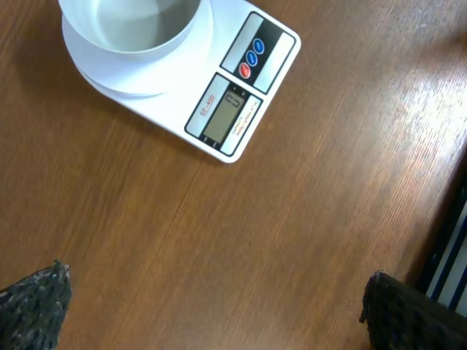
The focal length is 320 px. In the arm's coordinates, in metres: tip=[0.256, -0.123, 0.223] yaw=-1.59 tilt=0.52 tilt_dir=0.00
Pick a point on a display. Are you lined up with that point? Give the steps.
Display: pixel (232, 103)
Where the gripper would land: (223, 222)
Offset right in the picture ≈ 0.008 m
Offset up in the picture ≈ 0.120 m
Picture right, in the arm's axes = (cos(yaw), sin(yaw)) = (cos(-1.59), sin(-1.59)) = (-0.019, -1.000)
Picture up, in the arm's axes = (-sin(yaw), cos(yaw)) = (1.000, -0.019)
Move = offset right * picture right + offset up * picture up = 0.008 * (-0.019, -1.000) + 0.120 * (1.000, -0.019) = (0.120, -0.010) m
Goal = tip + move = (0.256, -0.123) + (0.120, -0.010) = (0.376, -0.133) m
Distance to move = sqrt(0.120^2 + (-0.010)^2) = 0.120 m
Lined up (within 0.02 m)? 0.120 >= 0.02, so no
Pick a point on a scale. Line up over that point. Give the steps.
Scale: pixel (200, 91)
Where the gripper would land: (223, 222)
Offset right in the picture ≈ -0.023 m
Offset up in the picture ≈ 0.130 m
Picture right, in the arm's axes = (cos(yaw), sin(yaw)) = (cos(-1.59), sin(-1.59)) = (-0.019, -1.000)
Picture up, in the arm's axes = (-sin(yaw), cos(yaw)) = (1.000, -0.019)
Move = offset right * picture right + offset up * picture up = -0.023 * (-0.019, -1.000) + 0.130 * (1.000, -0.019) = (0.130, 0.021) m
Goal = tip + move = (0.256, -0.123) + (0.130, 0.021) = (0.386, -0.102) m
Distance to move = sqrt(0.130^2 + 0.021^2) = 0.132 m
Lined up to begin with (within 0.02 m)? 0.132 >= 0.02, so no
